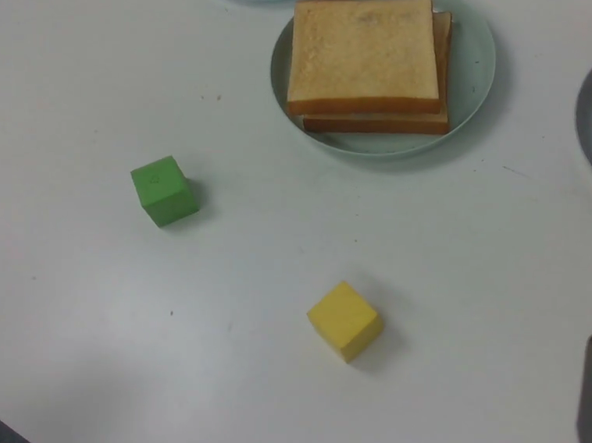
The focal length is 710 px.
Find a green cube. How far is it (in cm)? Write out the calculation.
Location: (164, 191)
Edge pixels: (152, 162), (178, 220)
Apparent size = √((178 - 152)² + (220 - 162)²) = 64 px
Physical size ≈ 4.8 cm
Depth = focal length × physical size / apparent size = 710 × 4.8 / 64 = 53.2 cm
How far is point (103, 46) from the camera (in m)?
0.650
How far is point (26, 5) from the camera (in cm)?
68.6
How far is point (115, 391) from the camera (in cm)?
49.7
